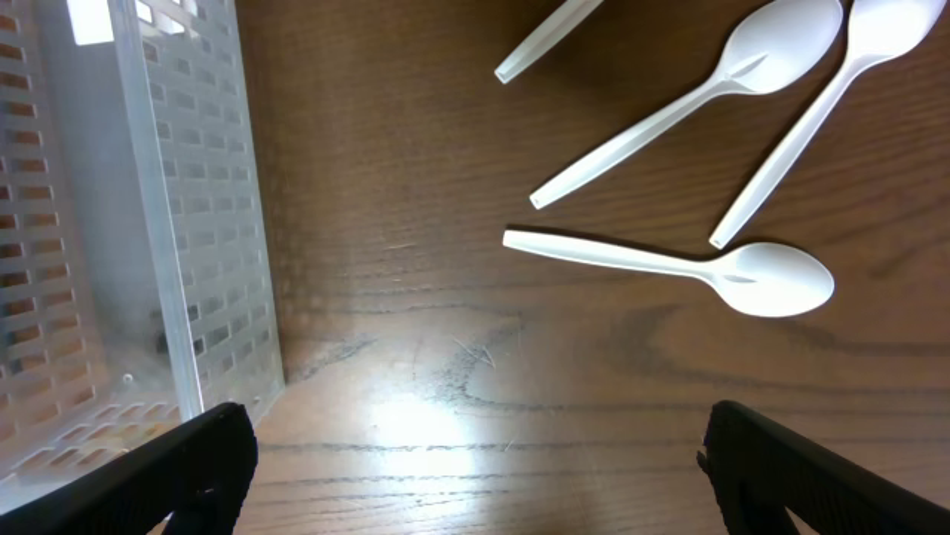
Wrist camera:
Does the white handle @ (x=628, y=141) lie within pixel columns 0 to width / 2?
a. yes
b. no
Answer: b
Assuming x increases rightward, does the white handle have a smaller x-coordinate than the image's centre pixel?
a. no
b. yes
Answer: a
